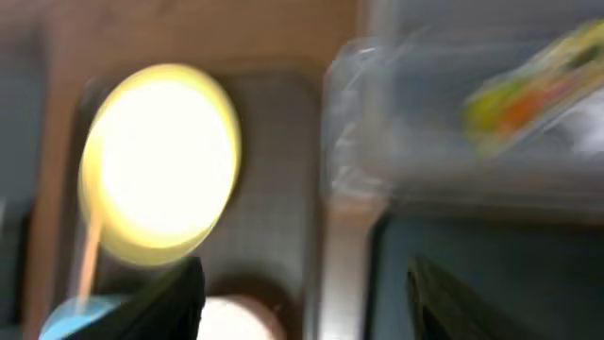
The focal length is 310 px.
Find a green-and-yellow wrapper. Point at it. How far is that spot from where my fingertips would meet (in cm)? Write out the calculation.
Where the fingertips would meet: pixel (298, 281), depth ≈ 9.5 cm
Green-and-yellow wrapper: pixel (533, 90), depth ≈ 22.7 cm
Ahead = object depth - fingertip depth = 22.7 - 9.5 = 13.2 cm
Right of the fingertips ≈ 17.6 cm
Down from the fingertips ≈ -9.3 cm
Straight-line distance = sqrt(ahead^2 + right^2 + down^2) = sqrt(13.2^2 + 17.6^2 + (-9.3)^2) = 23.9 cm
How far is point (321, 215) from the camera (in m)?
0.278
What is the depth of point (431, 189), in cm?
25.2
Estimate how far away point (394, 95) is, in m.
0.264
